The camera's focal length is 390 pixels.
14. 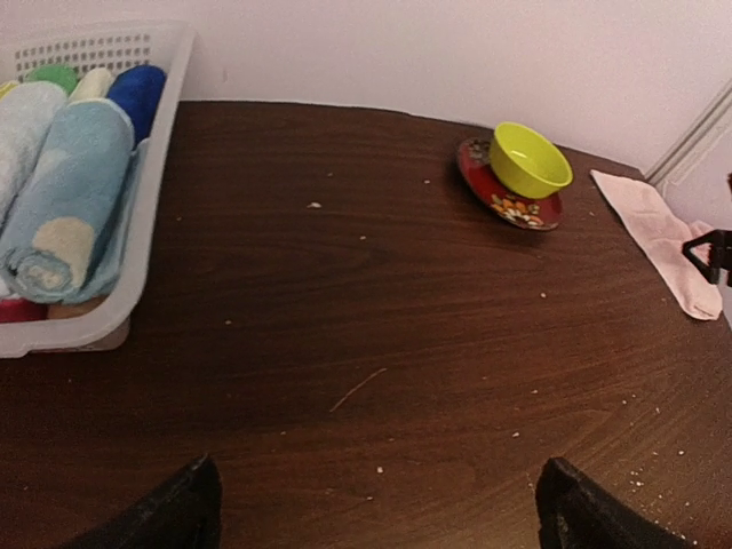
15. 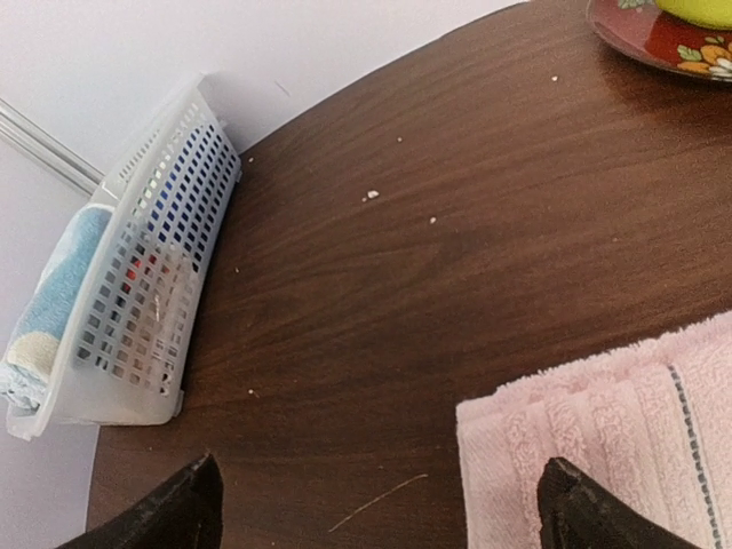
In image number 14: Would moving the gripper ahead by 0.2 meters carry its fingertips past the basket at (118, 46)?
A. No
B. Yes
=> A
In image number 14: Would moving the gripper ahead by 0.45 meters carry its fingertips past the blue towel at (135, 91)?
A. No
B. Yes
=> B
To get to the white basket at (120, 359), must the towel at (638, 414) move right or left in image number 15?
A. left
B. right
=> A
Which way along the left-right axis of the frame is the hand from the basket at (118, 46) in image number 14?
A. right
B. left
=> A
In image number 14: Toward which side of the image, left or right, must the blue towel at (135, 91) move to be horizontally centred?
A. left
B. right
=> B
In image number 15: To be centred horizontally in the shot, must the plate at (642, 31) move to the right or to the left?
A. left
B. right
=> A
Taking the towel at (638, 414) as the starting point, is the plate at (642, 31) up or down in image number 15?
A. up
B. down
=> A
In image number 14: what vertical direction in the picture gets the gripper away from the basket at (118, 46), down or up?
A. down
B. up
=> A
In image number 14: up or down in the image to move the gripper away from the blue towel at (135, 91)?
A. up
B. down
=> B
